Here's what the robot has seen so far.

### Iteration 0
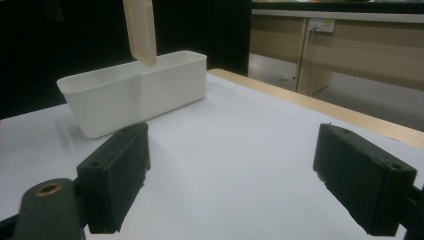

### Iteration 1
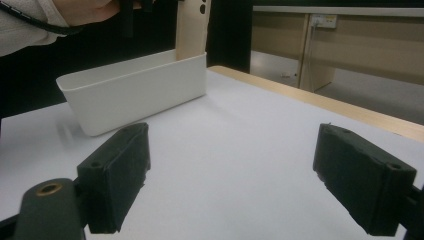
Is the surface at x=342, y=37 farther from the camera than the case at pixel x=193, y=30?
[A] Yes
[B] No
[A] Yes
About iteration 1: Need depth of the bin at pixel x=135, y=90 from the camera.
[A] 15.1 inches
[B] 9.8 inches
[A] 15.1 inches
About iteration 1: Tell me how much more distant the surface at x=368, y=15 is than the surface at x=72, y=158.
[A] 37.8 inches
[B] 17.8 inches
[A] 37.8 inches
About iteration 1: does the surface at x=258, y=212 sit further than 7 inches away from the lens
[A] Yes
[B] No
[A] Yes
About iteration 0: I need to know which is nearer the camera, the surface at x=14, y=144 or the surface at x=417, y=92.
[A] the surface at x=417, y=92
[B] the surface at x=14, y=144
[B] the surface at x=14, y=144
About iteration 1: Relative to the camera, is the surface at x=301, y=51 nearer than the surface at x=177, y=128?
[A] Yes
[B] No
[B] No
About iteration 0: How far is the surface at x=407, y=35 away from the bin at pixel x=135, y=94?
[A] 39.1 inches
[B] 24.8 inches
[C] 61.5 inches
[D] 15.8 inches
[C] 61.5 inches
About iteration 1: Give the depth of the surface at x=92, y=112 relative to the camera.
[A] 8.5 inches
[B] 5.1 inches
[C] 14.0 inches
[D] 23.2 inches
[C] 14.0 inches
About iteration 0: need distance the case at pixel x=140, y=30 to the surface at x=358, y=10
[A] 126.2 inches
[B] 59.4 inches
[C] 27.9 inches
[B] 59.4 inches
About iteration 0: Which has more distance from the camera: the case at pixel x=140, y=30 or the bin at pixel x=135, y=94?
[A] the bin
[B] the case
[A] the bin
